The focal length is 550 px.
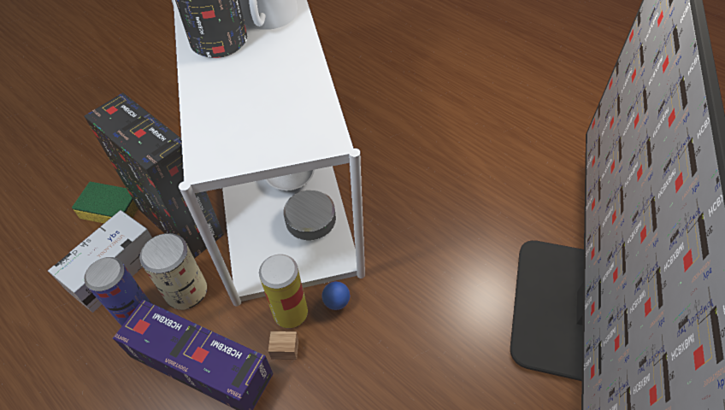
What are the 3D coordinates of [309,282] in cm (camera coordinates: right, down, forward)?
(-8.3, 12.2, 86.9)

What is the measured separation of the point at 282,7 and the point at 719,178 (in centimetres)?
59.0

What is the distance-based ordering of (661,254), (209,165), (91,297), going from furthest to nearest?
(91,297) → (209,165) → (661,254)

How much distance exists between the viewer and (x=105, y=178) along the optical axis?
3.361ft

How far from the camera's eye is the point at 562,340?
2.638ft

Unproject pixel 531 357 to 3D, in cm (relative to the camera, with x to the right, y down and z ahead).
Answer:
(24.1, 21.8, 79.0)

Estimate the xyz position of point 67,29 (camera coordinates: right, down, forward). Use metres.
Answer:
(-0.695, -0.415, 1.306)

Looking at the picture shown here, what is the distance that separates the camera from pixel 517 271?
881 mm

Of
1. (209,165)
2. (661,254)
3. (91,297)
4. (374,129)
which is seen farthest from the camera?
(374,129)

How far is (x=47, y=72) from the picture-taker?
121.4cm

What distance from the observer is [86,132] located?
1098 mm

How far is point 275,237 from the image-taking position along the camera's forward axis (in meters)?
0.918

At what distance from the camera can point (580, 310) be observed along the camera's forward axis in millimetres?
812

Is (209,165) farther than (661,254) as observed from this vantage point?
Yes

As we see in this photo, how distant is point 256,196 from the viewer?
97.1 centimetres

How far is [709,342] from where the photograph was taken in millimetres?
396

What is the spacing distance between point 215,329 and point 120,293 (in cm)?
15.2

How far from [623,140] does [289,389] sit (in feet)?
1.843

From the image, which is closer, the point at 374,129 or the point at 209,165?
the point at 209,165

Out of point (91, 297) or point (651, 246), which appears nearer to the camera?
point (651, 246)

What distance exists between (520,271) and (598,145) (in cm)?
22.7

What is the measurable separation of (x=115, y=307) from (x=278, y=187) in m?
0.326

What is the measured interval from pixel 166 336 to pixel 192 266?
10.5 centimetres
